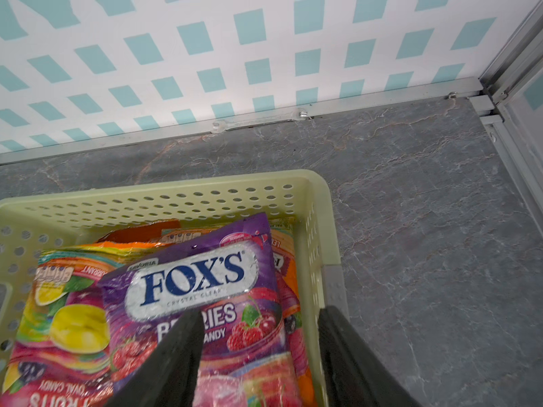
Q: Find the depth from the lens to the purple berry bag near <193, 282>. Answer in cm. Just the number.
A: 16.7
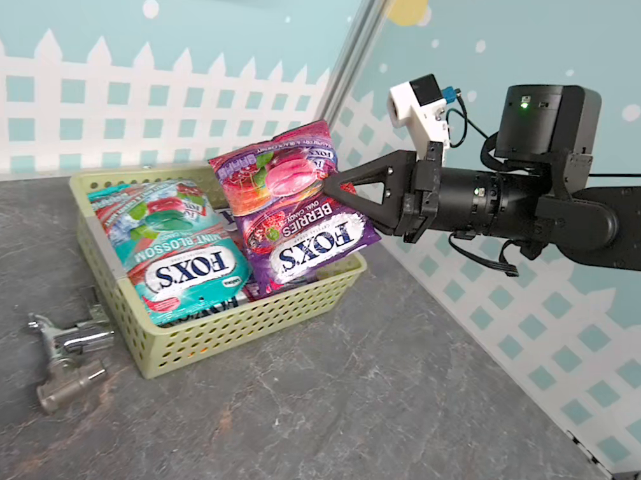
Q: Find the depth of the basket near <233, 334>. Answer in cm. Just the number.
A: 42.9
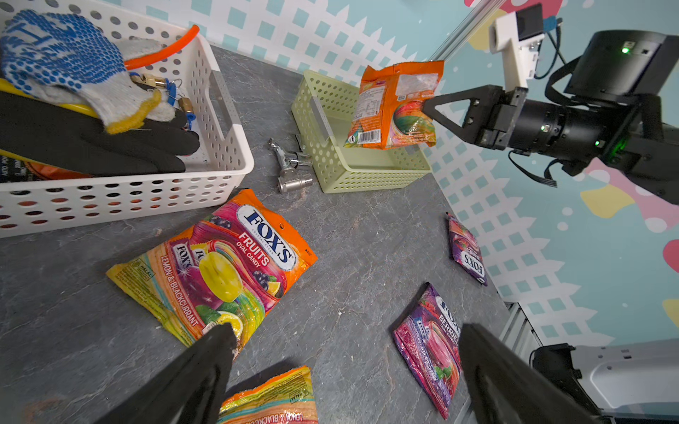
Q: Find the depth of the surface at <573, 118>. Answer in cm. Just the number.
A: 27.3
